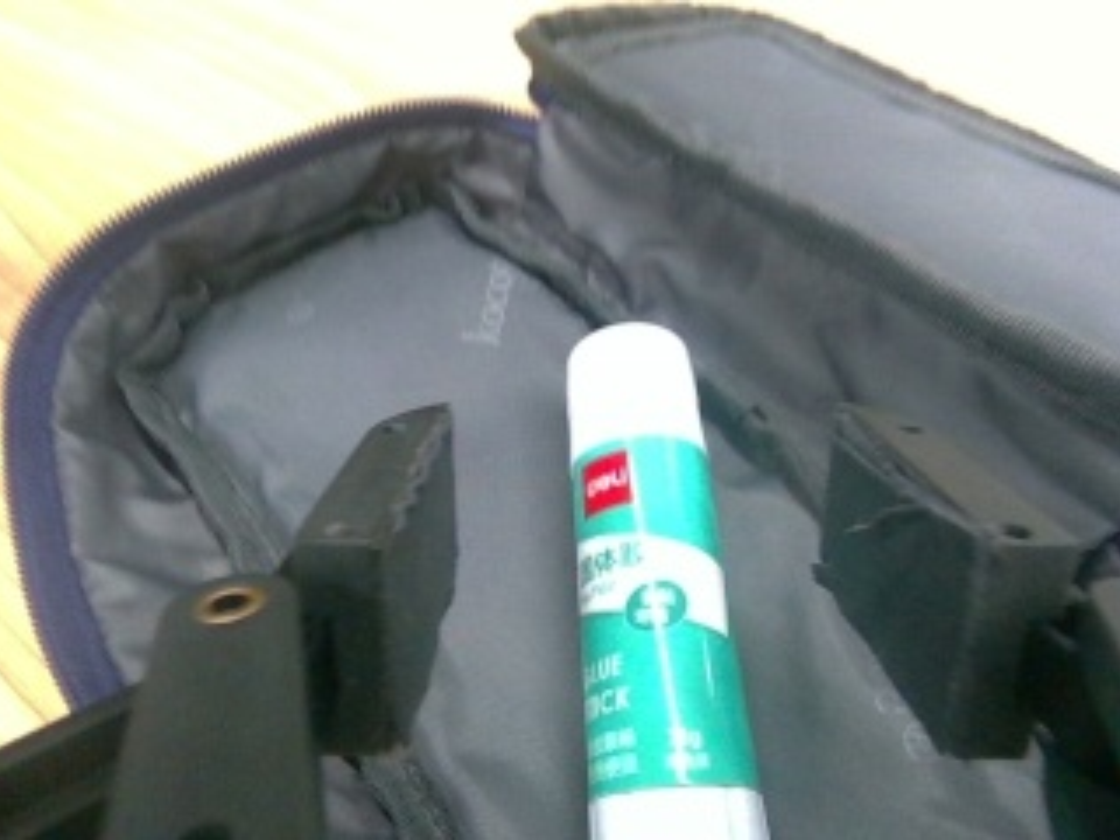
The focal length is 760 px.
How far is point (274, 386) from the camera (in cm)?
17.2
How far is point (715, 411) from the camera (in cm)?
16.2
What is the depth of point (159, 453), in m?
0.164
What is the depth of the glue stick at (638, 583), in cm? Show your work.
Physical span ≈ 2.3 cm
Endpoints: (579, 587), (722, 579)
Apparent span = √((722 − 579)² + (587 − 579)²) = 143 px
Depth = focal length × physical span / apparent span = 760 × 2.3 / 143 = 12.2 cm
